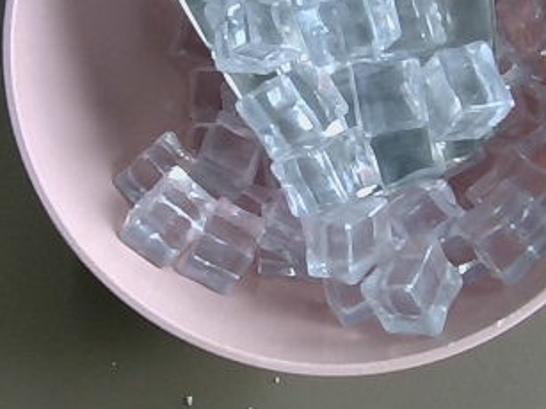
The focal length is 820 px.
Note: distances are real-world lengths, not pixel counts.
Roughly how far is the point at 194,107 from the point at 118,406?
0.422ft

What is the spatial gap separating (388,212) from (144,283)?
81 millimetres

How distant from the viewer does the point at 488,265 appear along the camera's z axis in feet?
0.845

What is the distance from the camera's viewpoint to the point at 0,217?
35.3 centimetres

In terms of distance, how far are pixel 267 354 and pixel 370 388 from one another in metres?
0.102

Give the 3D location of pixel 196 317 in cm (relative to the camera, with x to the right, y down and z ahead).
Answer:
(-2.4, 3.6, 25.9)

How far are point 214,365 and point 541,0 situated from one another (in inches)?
7.49

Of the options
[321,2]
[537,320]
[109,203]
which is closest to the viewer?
[321,2]

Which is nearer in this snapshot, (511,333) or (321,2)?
(321,2)

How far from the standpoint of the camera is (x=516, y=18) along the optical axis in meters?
0.286

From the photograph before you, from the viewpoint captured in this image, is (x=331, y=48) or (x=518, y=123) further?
(x=518, y=123)

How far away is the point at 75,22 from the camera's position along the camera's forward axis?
283mm

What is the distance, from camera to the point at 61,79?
0.911ft

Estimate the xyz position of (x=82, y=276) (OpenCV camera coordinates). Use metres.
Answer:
(-0.080, 0.030, 0.349)

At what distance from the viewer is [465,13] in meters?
0.253

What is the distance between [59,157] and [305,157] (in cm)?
8.0

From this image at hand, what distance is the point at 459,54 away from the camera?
0.246 metres

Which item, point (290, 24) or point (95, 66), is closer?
point (290, 24)

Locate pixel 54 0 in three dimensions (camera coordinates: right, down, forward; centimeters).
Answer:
(-7.2, -6.7, 27.1)

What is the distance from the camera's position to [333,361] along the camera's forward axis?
0.244m

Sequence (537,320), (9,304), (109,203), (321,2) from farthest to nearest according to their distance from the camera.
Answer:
1. (9,304)
2. (537,320)
3. (109,203)
4. (321,2)

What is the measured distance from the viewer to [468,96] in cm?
24.4

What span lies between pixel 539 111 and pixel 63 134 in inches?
6.52
